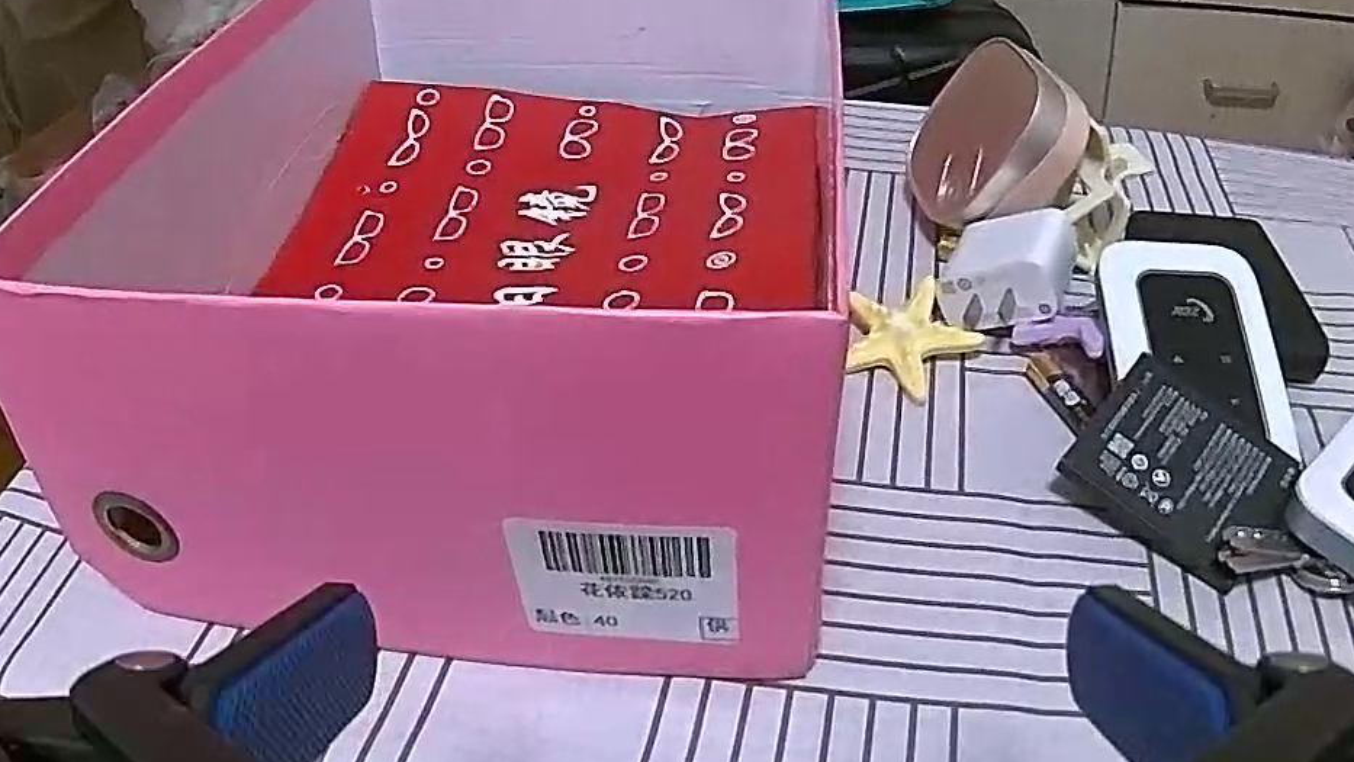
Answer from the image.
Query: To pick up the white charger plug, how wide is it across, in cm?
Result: 4.9 cm
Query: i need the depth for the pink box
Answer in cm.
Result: 22.3 cm
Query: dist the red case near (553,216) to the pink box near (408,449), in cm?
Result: 20.2 cm
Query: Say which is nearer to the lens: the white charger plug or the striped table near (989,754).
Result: the striped table
